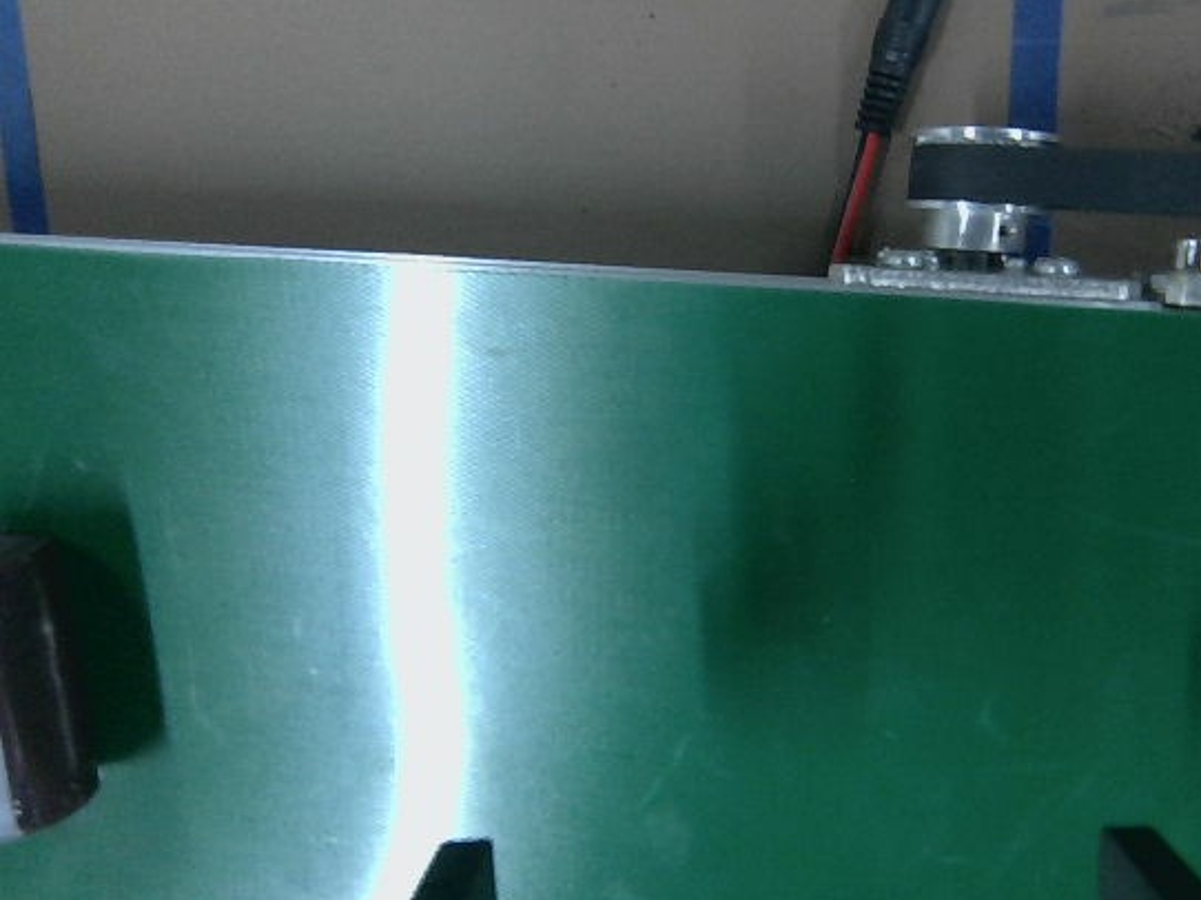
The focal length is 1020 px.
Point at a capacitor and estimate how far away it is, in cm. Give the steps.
Position in the image: (45, 679)
Opposite edges: (49, 544), (49, 825)
Span in pixels = 825 - 544 = 281 px
Real span ≈ 5.3 cm
Distance from the camera = focal length * real span / span in pixels = 1020 * 5.3 / 281 = 19.2 cm
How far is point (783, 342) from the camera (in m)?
0.168
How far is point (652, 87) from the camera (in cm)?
22.5
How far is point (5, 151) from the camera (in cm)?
24.9
